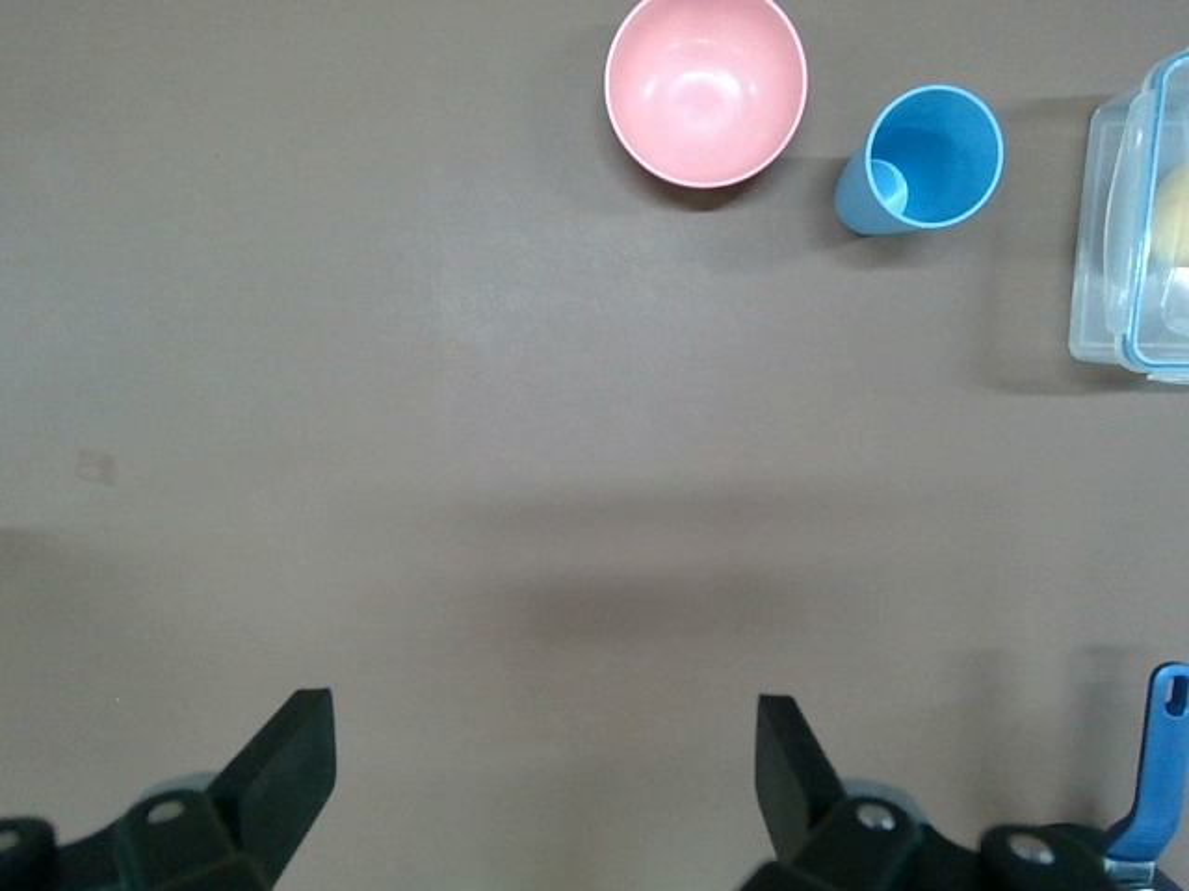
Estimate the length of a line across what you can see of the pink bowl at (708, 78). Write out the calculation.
Actual size ≈ 13.4 cm
Opposite edges: (606, 93), (805, 93)
Size in the image = 805 - 606 = 199 px
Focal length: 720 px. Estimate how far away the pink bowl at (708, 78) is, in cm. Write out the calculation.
Depth = focal length · actual size / size in the image = 720 · 13.4 / 199 = 48.5 cm
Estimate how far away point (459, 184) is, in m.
0.54
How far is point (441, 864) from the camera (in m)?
0.60
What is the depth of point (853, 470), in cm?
55.9
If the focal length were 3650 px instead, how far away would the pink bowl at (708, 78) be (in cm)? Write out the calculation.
Depth = focal length · actual size / size in the image = 3650 · 13.4 / 199 = 245.8 cm
